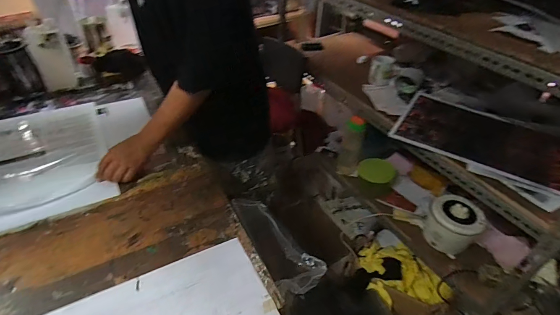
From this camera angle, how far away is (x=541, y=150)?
3.403ft

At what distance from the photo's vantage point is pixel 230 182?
1.071m

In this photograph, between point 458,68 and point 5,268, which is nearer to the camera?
point 5,268

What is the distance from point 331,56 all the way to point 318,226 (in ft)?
2.896

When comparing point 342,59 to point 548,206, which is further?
point 342,59

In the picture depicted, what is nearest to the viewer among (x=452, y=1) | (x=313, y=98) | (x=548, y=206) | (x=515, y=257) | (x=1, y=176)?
(x=1, y=176)

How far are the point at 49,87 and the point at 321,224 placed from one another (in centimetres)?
136.9

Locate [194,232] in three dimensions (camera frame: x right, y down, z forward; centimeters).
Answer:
(-18.2, 16.0, 68.9)

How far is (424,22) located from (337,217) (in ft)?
3.545

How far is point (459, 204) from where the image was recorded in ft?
3.624

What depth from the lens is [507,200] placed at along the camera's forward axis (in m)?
0.871

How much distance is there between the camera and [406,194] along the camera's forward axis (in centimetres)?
132.3

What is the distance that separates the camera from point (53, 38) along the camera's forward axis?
1065 mm

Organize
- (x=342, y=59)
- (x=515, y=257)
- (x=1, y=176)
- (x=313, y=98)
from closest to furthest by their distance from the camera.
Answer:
(x=1, y=176)
(x=515, y=257)
(x=342, y=59)
(x=313, y=98)

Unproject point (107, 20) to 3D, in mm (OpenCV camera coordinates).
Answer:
(-722, -572, 1348)

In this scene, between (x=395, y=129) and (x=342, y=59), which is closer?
(x=395, y=129)

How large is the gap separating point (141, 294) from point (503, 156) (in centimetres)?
110.8

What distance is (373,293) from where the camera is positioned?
1265mm

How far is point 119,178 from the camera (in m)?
0.789

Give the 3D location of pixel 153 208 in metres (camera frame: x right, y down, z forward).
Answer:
(-0.292, 0.119, 0.746)

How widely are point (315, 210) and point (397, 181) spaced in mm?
562

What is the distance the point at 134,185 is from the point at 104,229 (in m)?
0.147

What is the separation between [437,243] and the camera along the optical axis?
1.144 m
